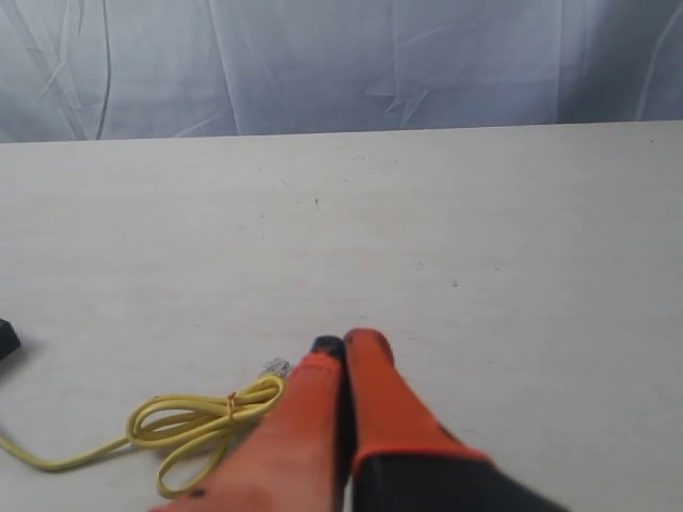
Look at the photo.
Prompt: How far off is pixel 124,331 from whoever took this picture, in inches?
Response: That's 15.6 inches.

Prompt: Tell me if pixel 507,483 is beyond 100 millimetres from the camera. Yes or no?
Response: No.

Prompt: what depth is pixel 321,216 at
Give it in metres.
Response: About 0.519 metres.

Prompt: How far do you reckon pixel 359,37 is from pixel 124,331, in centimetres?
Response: Looks like 52.1 centimetres.

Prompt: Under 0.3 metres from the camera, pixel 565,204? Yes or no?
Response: No.

